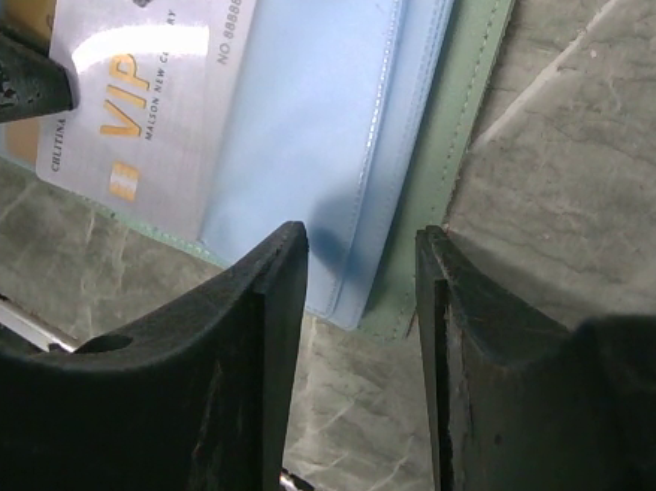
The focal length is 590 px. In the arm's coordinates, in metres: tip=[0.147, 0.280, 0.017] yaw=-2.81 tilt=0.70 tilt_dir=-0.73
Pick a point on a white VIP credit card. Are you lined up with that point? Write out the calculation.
White VIP credit card: pixel (154, 2)
Going straight down, the gripper lands at: (372, 231)
Offset right in the image ~ -0.059 m
Offset up in the image ~ 0.056 m
Image right, in the arm's axes = (cos(yaw), sin(yaw)) = (cos(-2.81), sin(-2.81)) = (-0.946, -0.326)
Image up, in the arm's axes = (-sin(yaw), cos(yaw)) = (0.326, -0.946)
Move = offset right * image right + offset up * image up = -0.059 * (-0.946, -0.326) + 0.056 * (0.326, -0.946) = (0.074, -0.034) m
New position = tip + move = (0.147, 0.280) + (0.074, -0.034) = (0.221, 0.246) m
Length of the move = sqrt(0.074**2 + (-0.034)**2) = 0.081 m
Lined up (within 0.02 m)? 0.081 >= 0.02, so no
